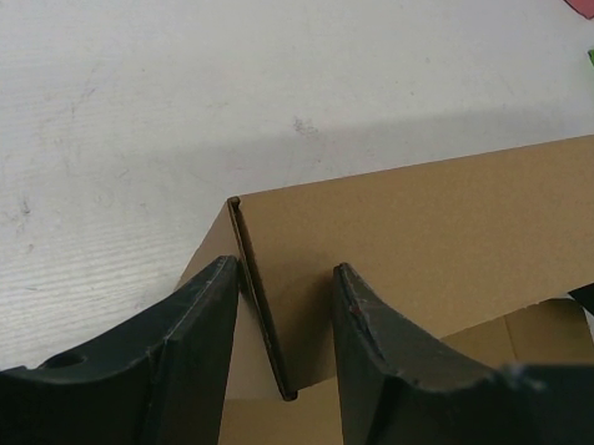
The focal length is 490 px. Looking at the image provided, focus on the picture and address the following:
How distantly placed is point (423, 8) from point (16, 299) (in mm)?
395

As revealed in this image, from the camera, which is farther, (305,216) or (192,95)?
(192,95)

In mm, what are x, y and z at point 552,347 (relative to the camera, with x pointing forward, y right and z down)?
(407, 213, 104)

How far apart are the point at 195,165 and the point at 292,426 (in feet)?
0.606

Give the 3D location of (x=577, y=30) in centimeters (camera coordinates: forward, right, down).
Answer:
(50.7, 29.5, -20.2)

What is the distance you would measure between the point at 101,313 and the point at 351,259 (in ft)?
0.641

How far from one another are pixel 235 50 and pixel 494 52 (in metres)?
0.253

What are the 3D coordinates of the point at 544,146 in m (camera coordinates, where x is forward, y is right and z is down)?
(0.203, 0.104, -0.032)

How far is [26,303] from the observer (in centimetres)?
28.1

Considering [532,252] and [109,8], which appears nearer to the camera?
[532,252]

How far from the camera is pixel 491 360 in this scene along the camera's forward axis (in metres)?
0.383

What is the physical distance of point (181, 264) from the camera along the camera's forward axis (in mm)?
316

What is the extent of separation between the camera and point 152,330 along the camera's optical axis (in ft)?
0.294

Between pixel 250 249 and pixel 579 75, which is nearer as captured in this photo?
pixel 250 249

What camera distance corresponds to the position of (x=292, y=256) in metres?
0.153

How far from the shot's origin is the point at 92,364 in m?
0.072

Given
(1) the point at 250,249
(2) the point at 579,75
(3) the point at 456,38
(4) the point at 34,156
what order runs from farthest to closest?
(2) the point at 579,75
(3) the point at 456,38
(4) the point at 34,156
(1) the point at 250,249

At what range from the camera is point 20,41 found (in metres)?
0.308

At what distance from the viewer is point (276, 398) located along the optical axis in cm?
14.6

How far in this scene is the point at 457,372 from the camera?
2.74 inches

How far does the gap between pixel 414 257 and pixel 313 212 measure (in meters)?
0.038

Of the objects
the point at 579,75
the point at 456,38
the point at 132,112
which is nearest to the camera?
the point at 132,112

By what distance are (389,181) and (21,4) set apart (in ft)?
0.930
